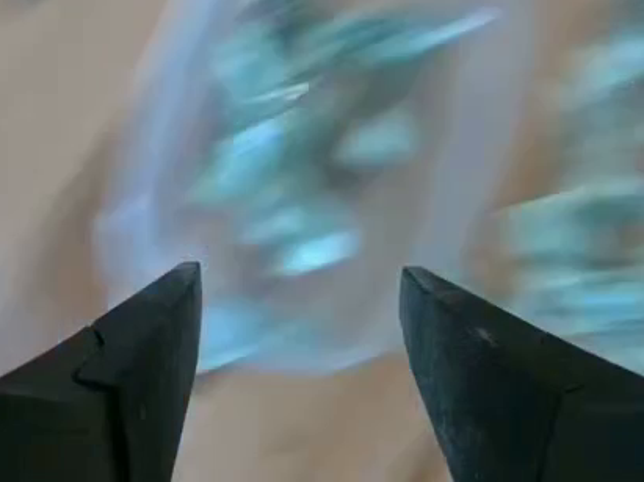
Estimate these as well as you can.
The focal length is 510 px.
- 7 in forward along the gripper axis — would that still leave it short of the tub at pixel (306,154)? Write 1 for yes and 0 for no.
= 0
